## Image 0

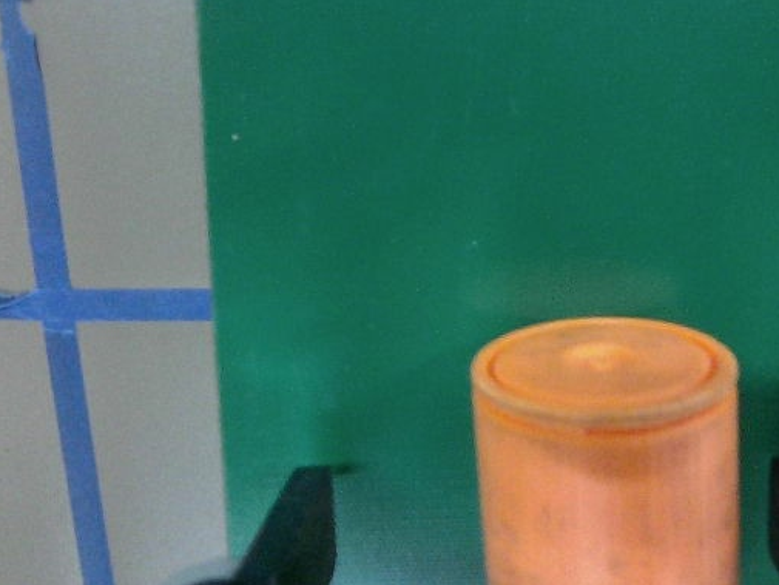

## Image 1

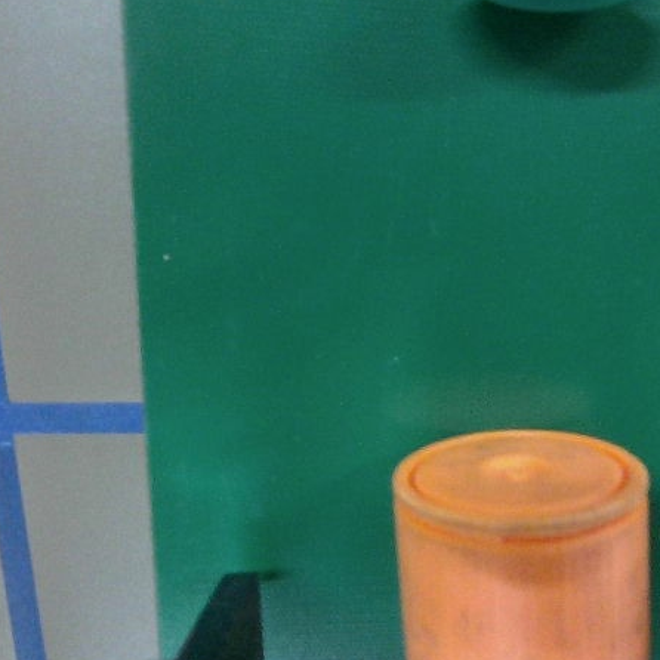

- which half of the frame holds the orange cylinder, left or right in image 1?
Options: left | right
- right
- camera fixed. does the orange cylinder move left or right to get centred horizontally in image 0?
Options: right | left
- left
